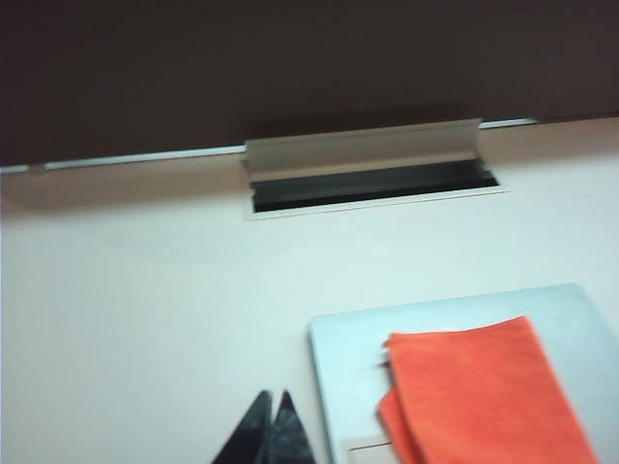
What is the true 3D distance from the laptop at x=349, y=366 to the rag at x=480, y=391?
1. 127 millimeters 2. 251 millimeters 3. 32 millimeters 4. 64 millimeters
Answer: 1
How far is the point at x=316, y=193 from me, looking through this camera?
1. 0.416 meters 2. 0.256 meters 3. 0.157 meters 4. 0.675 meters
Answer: 4
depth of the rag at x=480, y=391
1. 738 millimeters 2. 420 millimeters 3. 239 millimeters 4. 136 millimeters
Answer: 2
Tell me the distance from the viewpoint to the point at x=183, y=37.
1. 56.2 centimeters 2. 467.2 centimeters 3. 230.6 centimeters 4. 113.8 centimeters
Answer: 1
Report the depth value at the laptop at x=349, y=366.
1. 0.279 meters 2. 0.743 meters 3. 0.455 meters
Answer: 3
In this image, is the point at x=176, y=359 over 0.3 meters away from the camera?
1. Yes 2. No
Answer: 1
